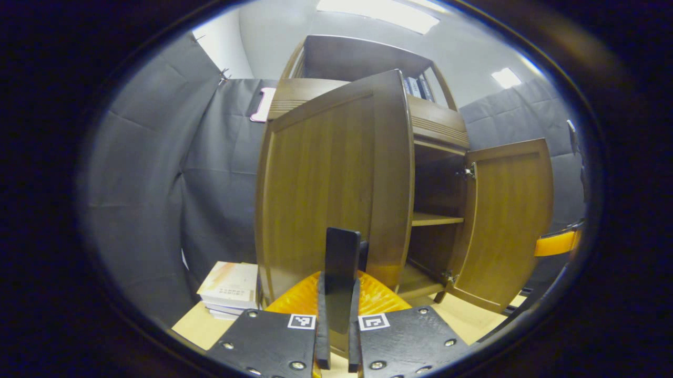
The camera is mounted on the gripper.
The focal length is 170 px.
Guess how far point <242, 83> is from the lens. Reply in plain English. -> That's 33.5 inches.
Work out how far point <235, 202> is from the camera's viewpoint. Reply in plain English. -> Its depth is about 31.3 inches.
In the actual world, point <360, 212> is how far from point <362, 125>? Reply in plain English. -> Roughly 4.1 inches.
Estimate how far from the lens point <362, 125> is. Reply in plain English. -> Maybe 6.5 inches.
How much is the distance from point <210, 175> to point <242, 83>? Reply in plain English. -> approx 32.1 inches
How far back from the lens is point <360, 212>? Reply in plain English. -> Around 6.4 inches.
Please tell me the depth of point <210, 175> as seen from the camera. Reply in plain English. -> About 29.1 inches from the camera.
